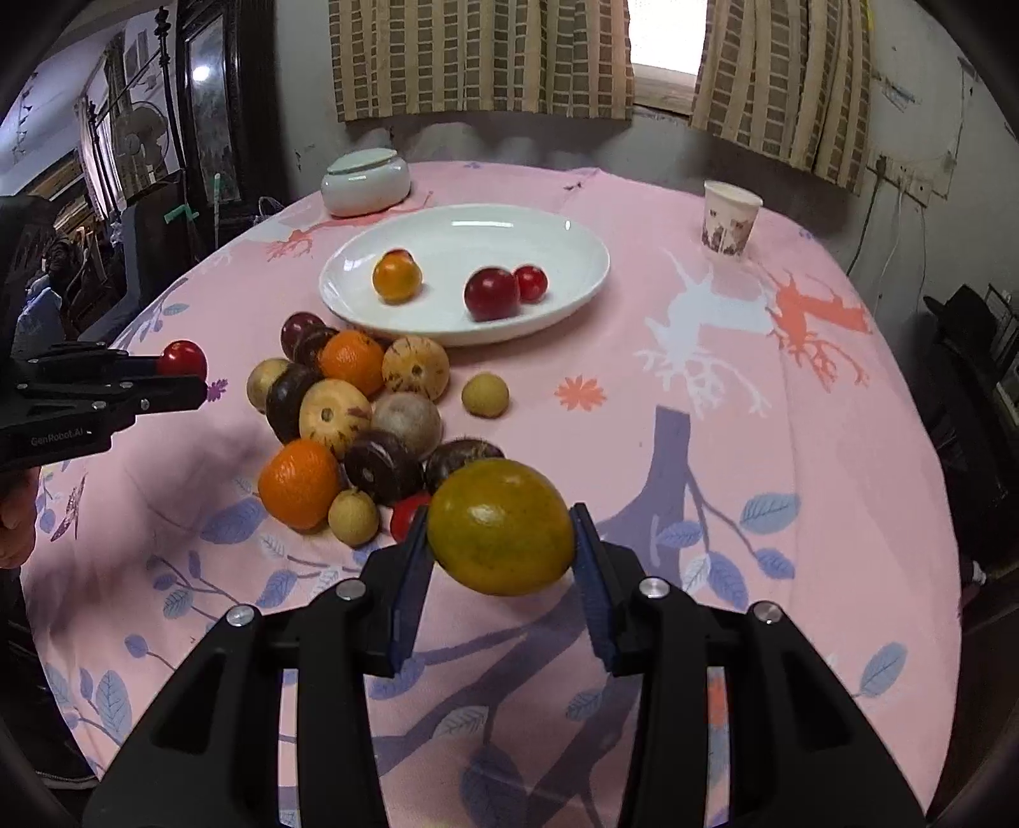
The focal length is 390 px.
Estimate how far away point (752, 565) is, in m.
0.17
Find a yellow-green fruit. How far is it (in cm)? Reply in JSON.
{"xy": [500, 527], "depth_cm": 9.4}
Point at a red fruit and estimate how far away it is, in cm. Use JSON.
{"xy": [493, 292], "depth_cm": 26.7}
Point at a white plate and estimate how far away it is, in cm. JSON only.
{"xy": [451, 242], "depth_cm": 38.9}
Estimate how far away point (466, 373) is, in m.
0.26
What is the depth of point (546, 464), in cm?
21.6
